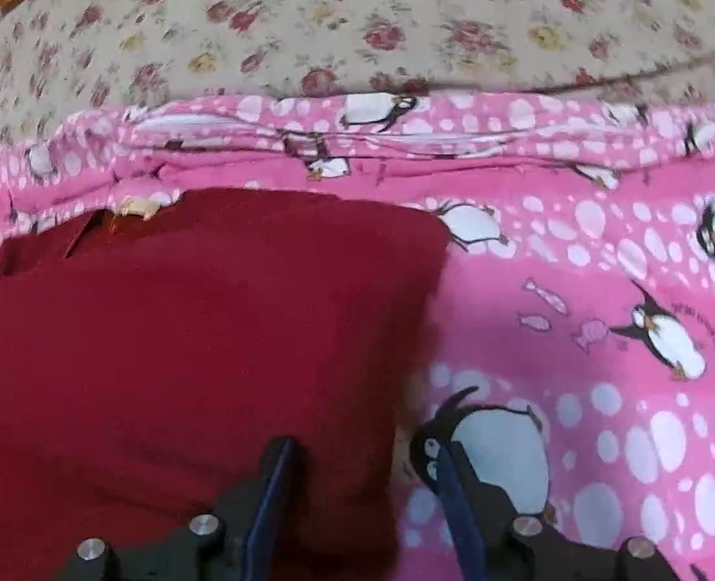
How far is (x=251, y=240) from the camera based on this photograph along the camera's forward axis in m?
0.175

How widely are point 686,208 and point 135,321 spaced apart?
31.3cm

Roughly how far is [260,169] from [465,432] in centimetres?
22.1

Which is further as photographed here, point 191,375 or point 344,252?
point 344,252

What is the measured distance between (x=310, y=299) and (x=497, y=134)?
178 millimetres

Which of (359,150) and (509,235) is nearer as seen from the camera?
(509,235)

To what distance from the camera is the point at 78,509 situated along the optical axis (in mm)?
97

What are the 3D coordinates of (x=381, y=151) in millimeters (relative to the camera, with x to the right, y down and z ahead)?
(16, -96, 257)

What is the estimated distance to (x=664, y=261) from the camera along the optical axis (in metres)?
0.172

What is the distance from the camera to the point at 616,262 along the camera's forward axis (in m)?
0.180

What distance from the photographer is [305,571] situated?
9.2 cm

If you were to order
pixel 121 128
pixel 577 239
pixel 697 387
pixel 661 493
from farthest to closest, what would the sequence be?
pixel 121 128, pixel 577 239, pixel 697 387, pixel 661 493

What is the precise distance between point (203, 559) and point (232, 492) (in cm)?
2.2

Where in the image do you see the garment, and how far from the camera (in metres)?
[176, 348], 0.137 metres

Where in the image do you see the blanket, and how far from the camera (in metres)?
[668, 360], 0.132 metres

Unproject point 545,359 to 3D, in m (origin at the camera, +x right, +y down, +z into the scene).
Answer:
(0.074, 0.025, 0.140)

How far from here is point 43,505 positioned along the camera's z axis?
96 millimetres

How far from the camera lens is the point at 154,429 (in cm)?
11.5

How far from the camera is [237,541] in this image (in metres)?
0.066
